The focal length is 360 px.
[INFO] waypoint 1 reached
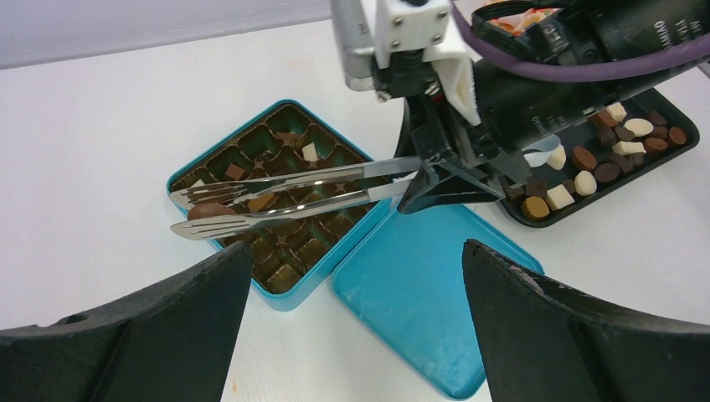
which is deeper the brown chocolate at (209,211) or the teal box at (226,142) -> The teal box.
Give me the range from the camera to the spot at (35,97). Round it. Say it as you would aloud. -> Forty-nine centimetres.
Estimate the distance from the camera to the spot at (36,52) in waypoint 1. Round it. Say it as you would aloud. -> Fifty-two centimetres.
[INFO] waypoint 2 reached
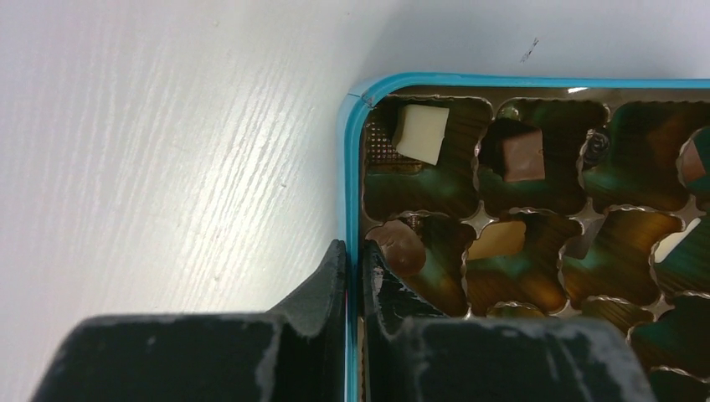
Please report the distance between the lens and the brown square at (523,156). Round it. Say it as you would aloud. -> Fourteen centimetres.
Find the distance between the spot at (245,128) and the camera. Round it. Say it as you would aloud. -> Seventeen centimetres.
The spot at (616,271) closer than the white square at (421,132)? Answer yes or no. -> No.
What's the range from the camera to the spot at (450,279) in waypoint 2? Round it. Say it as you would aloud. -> Sixteen centimetres.
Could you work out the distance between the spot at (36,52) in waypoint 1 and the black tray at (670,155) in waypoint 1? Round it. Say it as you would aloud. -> Ninety-one centimetres.
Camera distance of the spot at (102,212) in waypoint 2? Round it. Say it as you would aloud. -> Seventeen centimetres.
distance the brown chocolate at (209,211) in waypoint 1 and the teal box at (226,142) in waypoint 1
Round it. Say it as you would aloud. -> Eighteen centimetres.
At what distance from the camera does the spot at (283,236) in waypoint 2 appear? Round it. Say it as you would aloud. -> Nineteen centimetres.
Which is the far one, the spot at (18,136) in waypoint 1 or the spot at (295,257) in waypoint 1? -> The spot at (18,136) in waypoint 1.
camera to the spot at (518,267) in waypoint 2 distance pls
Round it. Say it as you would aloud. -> Seventeen centimetres.
